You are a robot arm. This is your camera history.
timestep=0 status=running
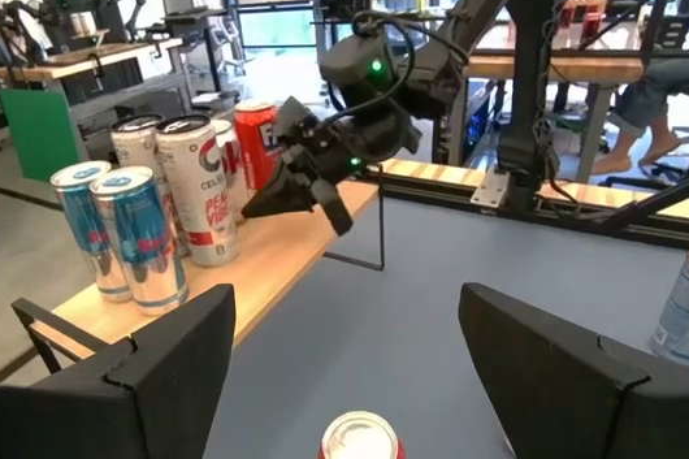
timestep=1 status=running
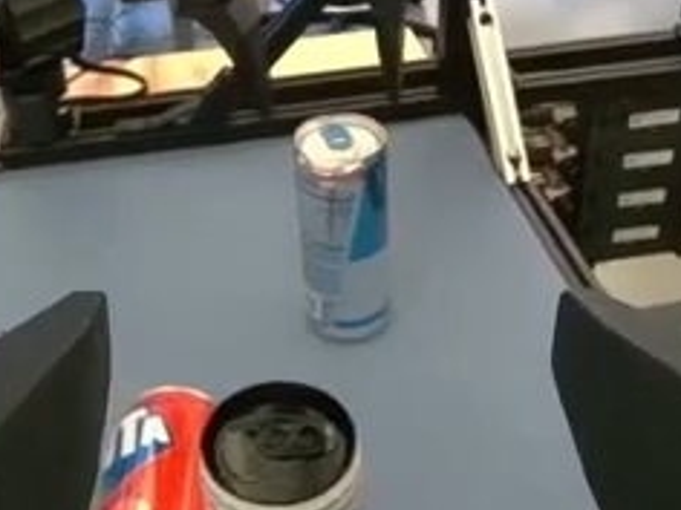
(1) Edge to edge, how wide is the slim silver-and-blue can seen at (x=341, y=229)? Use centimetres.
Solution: Approx. 5.1 cm
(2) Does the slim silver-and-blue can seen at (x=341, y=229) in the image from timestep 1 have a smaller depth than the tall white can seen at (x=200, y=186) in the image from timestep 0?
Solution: No
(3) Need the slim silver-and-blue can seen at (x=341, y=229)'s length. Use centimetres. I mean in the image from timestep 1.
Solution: Approx. 13.9 cm
